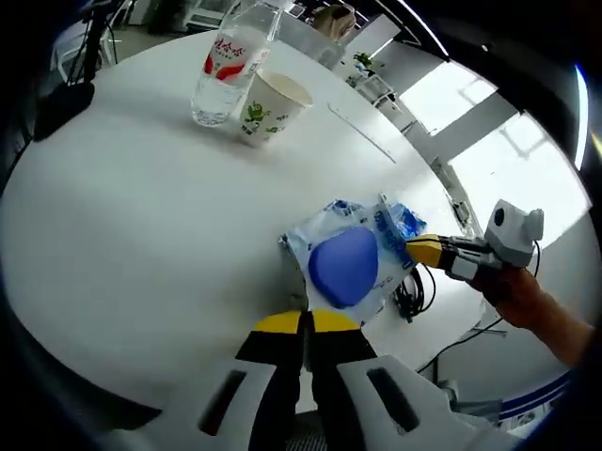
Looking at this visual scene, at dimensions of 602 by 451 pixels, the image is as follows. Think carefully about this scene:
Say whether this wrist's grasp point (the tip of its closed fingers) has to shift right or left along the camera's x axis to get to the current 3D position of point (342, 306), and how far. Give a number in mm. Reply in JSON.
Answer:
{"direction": "right", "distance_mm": 36}

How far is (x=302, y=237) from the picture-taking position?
0.186 metres

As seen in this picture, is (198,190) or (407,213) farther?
(407,213)

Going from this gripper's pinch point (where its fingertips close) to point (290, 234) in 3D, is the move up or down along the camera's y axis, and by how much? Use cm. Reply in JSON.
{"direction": "up", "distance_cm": 4.1}

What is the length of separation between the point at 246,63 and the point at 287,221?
16.6 centimetres

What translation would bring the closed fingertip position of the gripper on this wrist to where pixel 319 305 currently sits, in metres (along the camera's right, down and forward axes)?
(0.013, 0.019, 0.035)

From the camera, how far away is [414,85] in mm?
3275

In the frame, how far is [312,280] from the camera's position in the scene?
0.166 metres

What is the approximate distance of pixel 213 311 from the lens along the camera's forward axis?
12.5 centimetres

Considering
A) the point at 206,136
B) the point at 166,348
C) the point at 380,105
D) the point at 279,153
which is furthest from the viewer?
the point at 380,105

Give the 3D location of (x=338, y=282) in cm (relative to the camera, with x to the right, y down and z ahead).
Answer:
(2.8, 5.3, 17.4)

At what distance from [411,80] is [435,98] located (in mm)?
1058

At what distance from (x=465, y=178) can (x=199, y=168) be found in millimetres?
3125

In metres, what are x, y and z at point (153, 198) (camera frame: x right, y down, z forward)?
(-0.126, -0.021, 0.127)

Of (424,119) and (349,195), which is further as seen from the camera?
(424,119)

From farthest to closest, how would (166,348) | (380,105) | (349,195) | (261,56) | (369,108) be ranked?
(380,105) > (369,108) > (349,195) > (261,56) > (166,348)

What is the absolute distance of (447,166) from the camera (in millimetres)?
2372

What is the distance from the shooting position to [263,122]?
0.189 m

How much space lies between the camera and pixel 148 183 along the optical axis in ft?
0.418

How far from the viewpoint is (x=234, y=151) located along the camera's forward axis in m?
0.201

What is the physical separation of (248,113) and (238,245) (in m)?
0.140

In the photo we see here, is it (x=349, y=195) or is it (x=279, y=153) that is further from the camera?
(x=349, y=195)

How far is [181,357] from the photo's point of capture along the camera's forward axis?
93mm

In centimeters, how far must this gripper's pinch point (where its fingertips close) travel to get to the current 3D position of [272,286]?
4.7

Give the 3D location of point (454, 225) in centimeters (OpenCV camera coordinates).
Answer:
(92.2, 0.5, 99.7)

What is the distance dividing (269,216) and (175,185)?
0.315 ft

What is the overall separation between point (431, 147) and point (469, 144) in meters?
1.590
